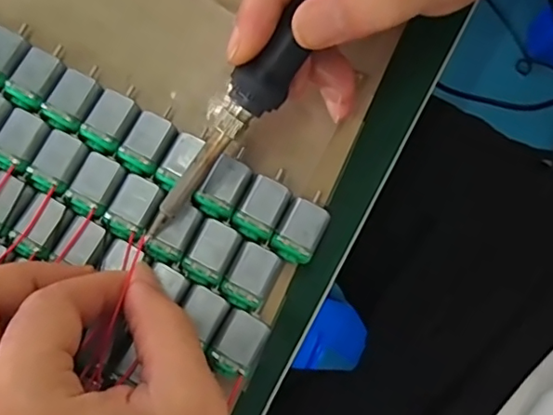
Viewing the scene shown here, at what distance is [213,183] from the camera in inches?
9.47

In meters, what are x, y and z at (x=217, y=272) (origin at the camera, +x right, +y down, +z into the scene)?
(-0.025, 0.027, 0.233)

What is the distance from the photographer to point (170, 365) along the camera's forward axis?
0.589ft

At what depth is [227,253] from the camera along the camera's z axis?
0.775 ft

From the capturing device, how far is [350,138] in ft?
0.88

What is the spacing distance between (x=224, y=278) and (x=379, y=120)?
10.7 cm

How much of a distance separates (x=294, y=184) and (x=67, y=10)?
0.14 metres

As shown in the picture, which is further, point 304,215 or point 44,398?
point 304,215

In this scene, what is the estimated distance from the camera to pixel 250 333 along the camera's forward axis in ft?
0.76

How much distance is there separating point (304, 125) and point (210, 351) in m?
0.11

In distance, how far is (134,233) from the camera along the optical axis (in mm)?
233

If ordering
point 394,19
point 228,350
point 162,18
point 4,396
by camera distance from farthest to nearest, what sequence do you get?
1. point 162,18
2. point 228,350
3. point 394,19
4. point 4,396

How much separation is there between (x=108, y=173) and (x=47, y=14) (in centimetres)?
9.1

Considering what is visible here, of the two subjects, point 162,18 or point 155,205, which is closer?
point 155,205

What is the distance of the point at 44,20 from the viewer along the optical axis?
0.26 meters

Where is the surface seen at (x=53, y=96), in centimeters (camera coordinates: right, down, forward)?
(-9.9, -4.9, 24.2)

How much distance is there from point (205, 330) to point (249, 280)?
27 mm

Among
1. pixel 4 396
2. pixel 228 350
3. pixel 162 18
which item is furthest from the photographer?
pixel 162 18

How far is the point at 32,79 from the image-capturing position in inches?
9.52

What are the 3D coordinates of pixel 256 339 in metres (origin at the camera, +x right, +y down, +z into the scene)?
(-0.009, 0.055, 0.231)

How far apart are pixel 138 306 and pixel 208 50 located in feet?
0.43

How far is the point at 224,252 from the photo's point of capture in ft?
0.77

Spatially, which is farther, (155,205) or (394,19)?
(155,205)
